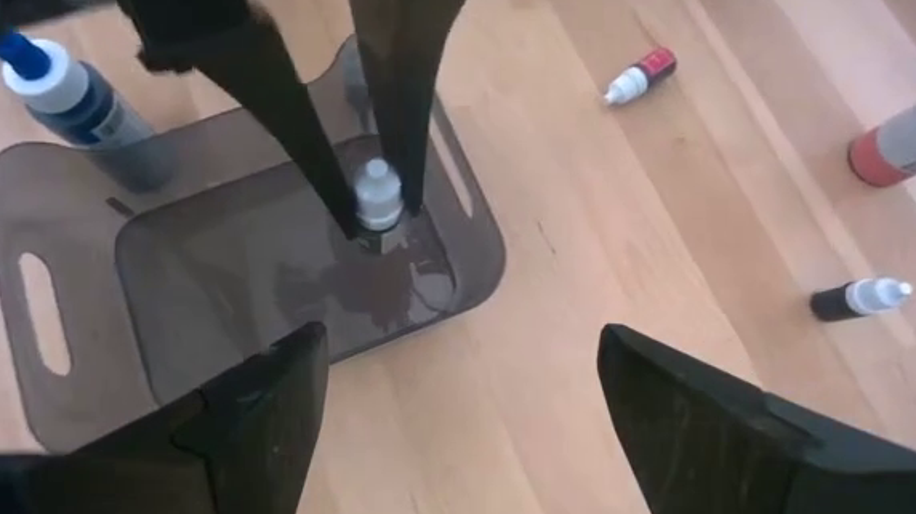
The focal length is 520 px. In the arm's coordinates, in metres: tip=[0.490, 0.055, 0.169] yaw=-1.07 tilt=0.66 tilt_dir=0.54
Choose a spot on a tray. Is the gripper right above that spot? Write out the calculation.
Tray: at (56, 207)
Going straight down, the gripper lands at: (451, 400)
Error right in the image ≈ -0.185 m
Error up in the image ≈ 0.083 m
Image right, in the arm's axes = (cos(yaw), sin(yaw)) = (cos(-1.07), sin(-1.07)) = (0.480, -0.877)
Image up, in the arm's axes = (-sin(yaw), cos(yaw)) = (0.877, 0.480)
Move = error right · image right + error up · image up = -0.185 · (0.480, -0.877) + 0.083 · (0.877, 0.480) = (-0.016, 0.202) m
Goal = tip + move = (0.490, 0.055) + (-0.016, 0.202) = (0.474, 0.257) m
Distance to move = √((-0.016)² + 0.202²) = 0.203 m
Lined up (within 0.02 m)? 0.203 ≥ 0.02, so no
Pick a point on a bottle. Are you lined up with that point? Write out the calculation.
Bottle: at (377, 197)
Going straight down, the gripper lands at: (451, 400)
Error right in the image ≈ -0.026 m
Error up in the image ≈ 0.055 m
Image right, in the arm's axes = (cos(yaw), sin(yaw)) = (cos(-1.07), sin(-1.07)) = (0.480, -0.877)
Image up, in the arm's axes = (-sin(yaw), cos(yaw)) = (0.877, 0.480)
Move = error right · image right + error up · image up = -0.026 · (0.480, -0.877) + 0.055 · (0.877, 0.480) = (0.036, 0.049) m
Goal = tip + move = (0.490, 0.055) + (0.036, 0.049) = (0.526, 0.104) m
Distance to move = √(0.036² + 0.049²) = 0.061 m
Lined up (within 0.02 m)? 0.061 ≥ 0.02, so no
